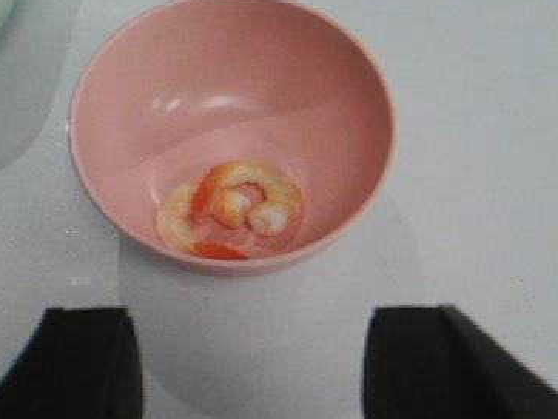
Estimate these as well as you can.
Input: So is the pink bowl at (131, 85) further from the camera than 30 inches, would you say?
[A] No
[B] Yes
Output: [A] No
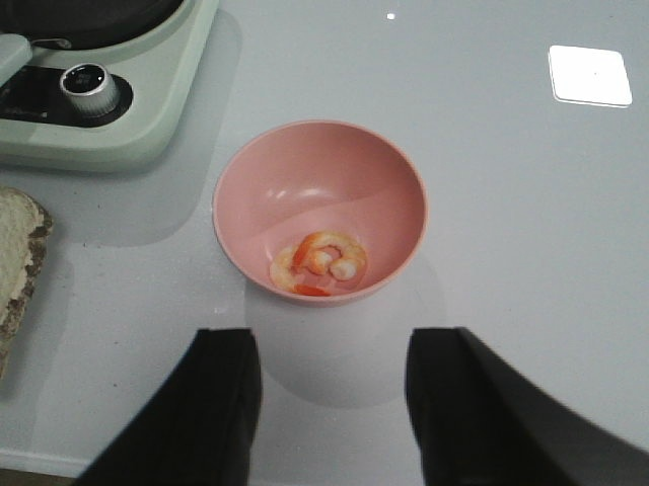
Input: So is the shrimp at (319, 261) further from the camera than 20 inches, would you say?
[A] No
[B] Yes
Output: [A] No
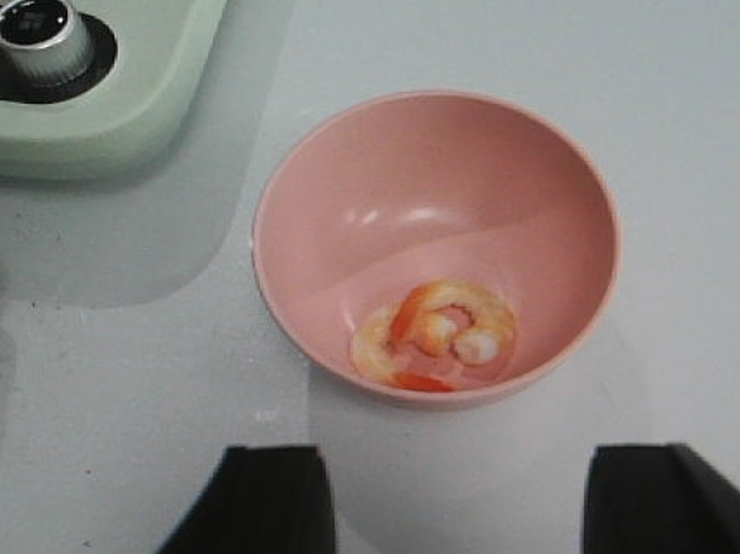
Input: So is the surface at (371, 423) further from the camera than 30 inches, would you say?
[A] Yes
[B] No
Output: [B] No
